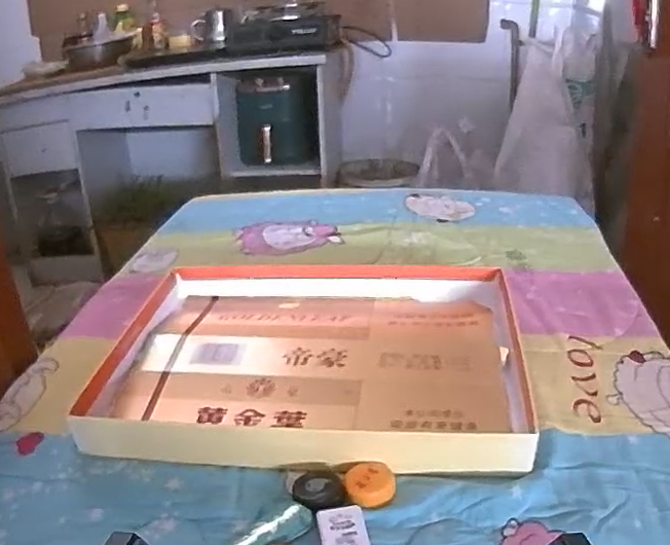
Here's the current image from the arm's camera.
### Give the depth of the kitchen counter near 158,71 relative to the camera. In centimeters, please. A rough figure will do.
183 cm

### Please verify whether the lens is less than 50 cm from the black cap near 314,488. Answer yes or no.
yes

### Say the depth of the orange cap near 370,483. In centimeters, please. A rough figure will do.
35 cm

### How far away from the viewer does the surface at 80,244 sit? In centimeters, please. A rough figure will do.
222 cm

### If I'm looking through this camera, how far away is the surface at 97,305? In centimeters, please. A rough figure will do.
59 cm

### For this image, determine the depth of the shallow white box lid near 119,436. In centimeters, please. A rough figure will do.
38 cm

